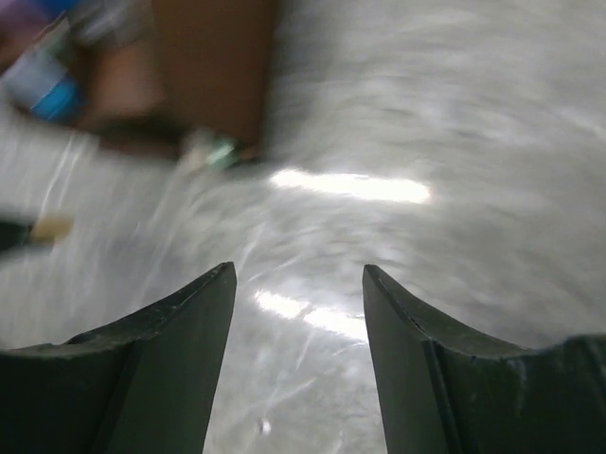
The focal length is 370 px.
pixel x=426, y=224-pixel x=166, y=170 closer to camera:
pixel x=426, y=224
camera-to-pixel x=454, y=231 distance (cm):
20.5
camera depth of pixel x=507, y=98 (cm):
19.7
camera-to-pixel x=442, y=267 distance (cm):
20.7
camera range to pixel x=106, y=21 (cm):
20.3
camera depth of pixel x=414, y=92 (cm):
22.1
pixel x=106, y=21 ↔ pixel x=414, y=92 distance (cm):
17.9
